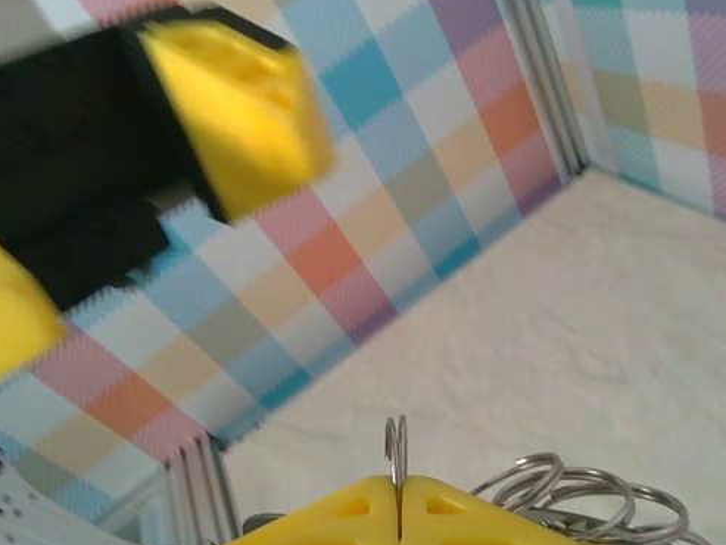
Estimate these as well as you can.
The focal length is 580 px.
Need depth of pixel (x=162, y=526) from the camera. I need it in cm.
79.4
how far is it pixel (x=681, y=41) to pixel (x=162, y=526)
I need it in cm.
87.6
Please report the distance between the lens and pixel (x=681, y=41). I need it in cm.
60.4
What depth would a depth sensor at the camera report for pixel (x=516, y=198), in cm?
93.8
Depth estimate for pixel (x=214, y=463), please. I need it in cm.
83.6
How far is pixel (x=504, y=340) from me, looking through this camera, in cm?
72.8
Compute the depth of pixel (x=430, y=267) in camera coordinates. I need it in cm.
93.0
